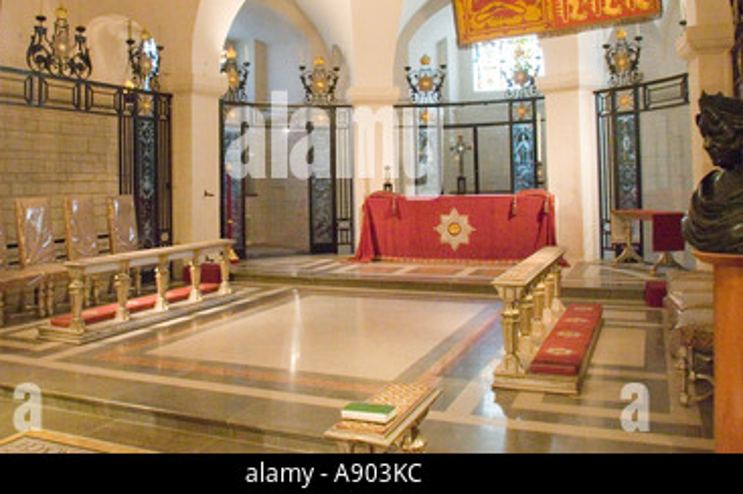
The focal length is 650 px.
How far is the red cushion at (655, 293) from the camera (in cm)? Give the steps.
Edges: (656, 279), (656, 308)
True size ~ 28.1 cm
Apparent size = 308 - 279 = 29 px
Depth = focal length * true size / apparent size = 650 * 28.1 / 29 = 629.8 cm
